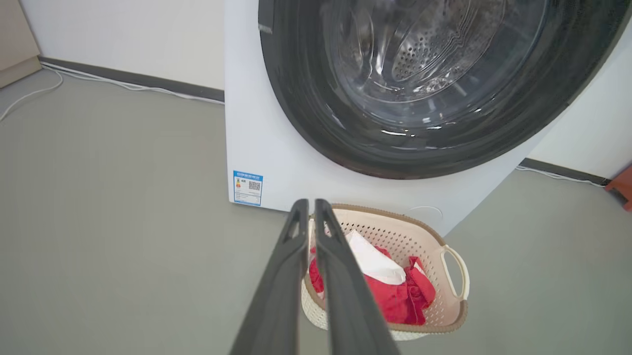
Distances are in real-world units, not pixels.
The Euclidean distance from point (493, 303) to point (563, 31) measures 605 mm.
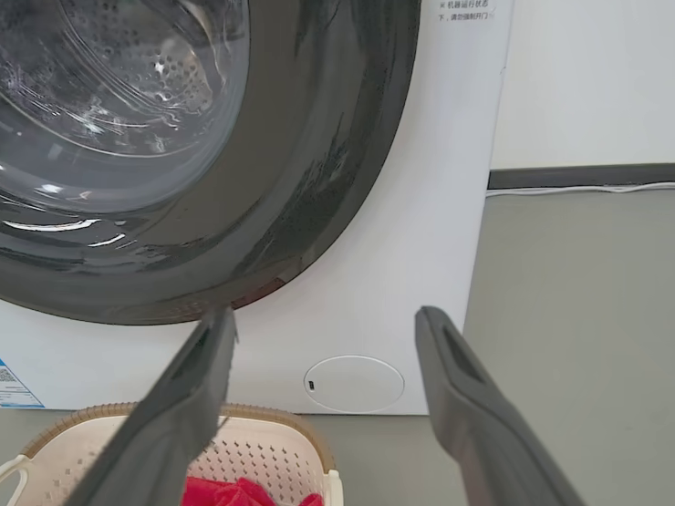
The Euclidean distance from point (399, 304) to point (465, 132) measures 167 mm.
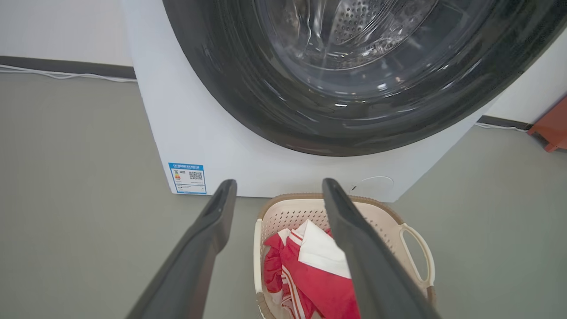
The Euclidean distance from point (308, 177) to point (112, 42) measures 972 mm.
